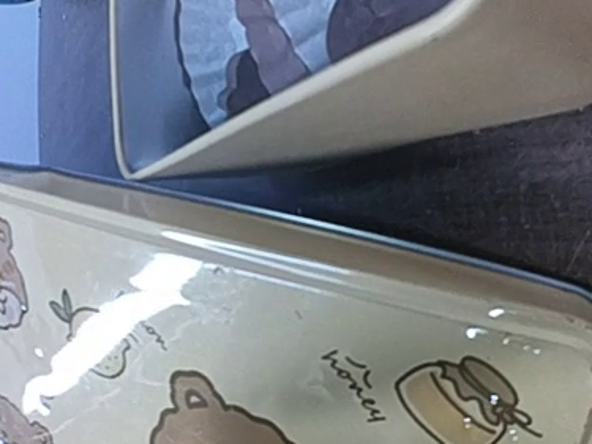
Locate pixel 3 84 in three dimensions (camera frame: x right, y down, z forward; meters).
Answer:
(-0.379, -0.176, 0.608)

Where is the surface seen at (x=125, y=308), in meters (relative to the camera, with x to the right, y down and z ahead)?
(-0.038, 0.019, 0.113)

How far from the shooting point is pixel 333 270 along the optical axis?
0.090 meters

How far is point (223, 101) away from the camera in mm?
143

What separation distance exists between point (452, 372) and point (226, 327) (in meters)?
0.043

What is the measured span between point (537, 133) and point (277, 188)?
3.45 inches

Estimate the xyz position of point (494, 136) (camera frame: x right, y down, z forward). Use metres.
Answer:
(0.038, -0.017, 0.098)

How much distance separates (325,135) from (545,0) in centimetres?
4.6

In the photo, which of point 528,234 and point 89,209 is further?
point 89,209

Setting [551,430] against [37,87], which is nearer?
[551,430]

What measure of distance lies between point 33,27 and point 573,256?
72.8 centimetres

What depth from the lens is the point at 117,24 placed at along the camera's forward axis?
5.25 inches

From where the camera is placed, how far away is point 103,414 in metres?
0.126

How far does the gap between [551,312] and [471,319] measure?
1.3 cm

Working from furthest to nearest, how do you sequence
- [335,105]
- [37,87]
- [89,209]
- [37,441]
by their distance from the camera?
[37,87] → [37,441] → [89,209] → [335,105]

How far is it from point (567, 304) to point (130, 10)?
129 mm

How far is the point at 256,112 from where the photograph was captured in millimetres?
73

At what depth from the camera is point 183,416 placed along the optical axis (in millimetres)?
113

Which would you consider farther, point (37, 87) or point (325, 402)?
point (37, 87)

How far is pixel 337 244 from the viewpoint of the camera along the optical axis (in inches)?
3.88

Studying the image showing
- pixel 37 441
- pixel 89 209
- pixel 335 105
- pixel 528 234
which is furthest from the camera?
pixel 37 441

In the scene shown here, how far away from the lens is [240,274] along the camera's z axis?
0.097 m

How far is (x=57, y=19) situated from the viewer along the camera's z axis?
1.545 feet
